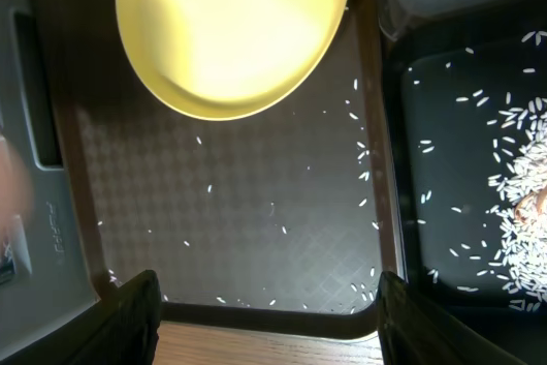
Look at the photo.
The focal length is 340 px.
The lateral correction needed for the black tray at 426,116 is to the right.
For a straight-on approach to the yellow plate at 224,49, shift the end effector 0.032 meters left and 0.054 meters up.
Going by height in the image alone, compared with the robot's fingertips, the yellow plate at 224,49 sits higher.
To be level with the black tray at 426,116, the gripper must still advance 0.138 meters.
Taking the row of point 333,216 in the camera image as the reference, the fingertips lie below it.
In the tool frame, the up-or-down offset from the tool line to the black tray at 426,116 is 0.018 meters up.
